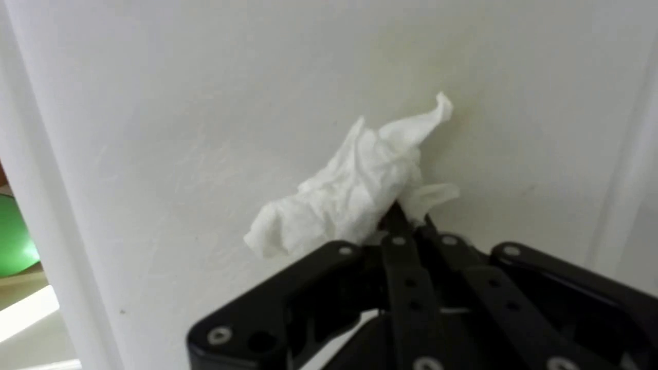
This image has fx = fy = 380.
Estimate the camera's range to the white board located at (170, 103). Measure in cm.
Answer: The z-distance from the camera to the white board located at (170, 103) is 14.5 centimetres.
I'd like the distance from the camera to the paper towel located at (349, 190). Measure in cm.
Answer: The paper towel located at (349, 190) sits 15.2 centimetres from the camera.
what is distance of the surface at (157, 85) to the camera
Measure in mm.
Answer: Relative to the camera, the surface at (157, 85) sits at a depth of 142 millimetres.
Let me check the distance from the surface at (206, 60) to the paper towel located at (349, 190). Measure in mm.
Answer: The real-world distance between the surface at (206, 60) and the paper towel located at (349, 190) is approximately 73 millimetres.
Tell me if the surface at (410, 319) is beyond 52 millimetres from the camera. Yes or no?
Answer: Yes.
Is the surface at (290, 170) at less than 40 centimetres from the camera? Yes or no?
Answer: Yes.
